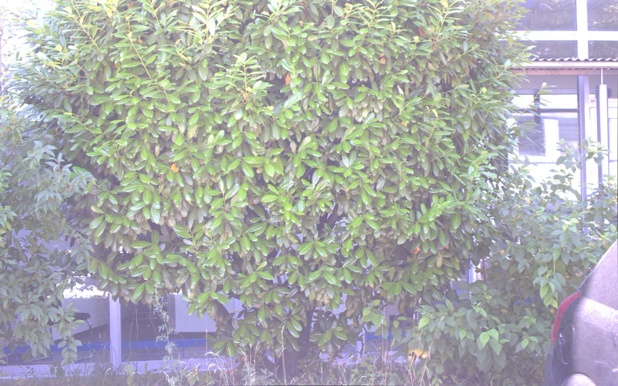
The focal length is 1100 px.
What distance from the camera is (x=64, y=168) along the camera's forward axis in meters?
6.62

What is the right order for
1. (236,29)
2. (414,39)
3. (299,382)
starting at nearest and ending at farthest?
(236,29), (414,39), (299,382)

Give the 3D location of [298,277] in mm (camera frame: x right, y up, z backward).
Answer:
(-52, -549, -6928)

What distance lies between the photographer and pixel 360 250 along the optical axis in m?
6.92

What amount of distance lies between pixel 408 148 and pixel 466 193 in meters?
0.52

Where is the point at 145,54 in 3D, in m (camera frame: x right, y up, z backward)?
(-0.96, 0.79, -6.57)

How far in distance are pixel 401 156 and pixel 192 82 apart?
52.9 inches

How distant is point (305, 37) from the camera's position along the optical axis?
6.77 m

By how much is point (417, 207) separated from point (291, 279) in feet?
3.00

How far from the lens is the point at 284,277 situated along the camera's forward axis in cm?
704

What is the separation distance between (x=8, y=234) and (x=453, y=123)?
287cm

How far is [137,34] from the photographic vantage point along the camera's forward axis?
6576mm

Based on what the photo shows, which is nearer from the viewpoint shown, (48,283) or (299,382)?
(48,283)

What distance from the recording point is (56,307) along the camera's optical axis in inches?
259

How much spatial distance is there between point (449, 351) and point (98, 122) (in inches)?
105

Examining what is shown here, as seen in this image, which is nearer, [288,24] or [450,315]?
[288,24]

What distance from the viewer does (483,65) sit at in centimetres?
739

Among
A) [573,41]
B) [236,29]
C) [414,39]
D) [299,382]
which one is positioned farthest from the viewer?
[573,41]

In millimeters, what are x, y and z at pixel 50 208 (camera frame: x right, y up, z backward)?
(-1468, -112, -6318)

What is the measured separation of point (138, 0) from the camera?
670 cm

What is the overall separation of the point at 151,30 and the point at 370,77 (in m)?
1.34

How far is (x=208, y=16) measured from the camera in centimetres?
666
